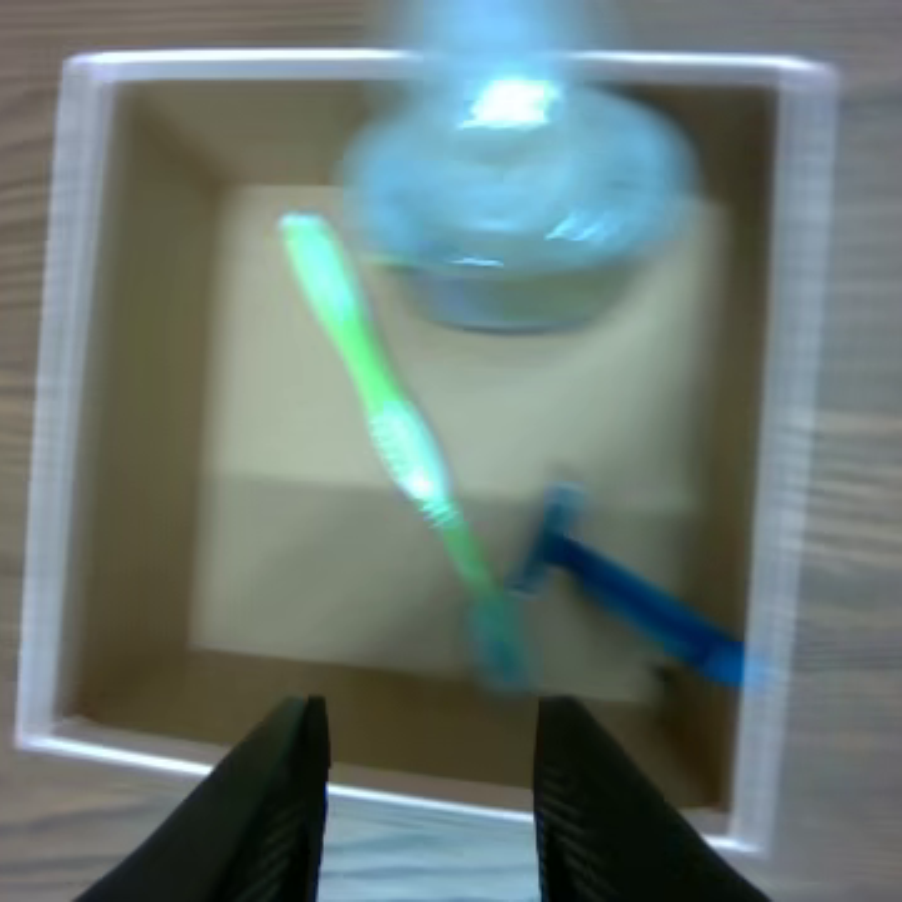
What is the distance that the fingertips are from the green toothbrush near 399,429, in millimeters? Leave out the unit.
213
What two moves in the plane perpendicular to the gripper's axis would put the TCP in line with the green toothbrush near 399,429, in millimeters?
8 left / 49 down
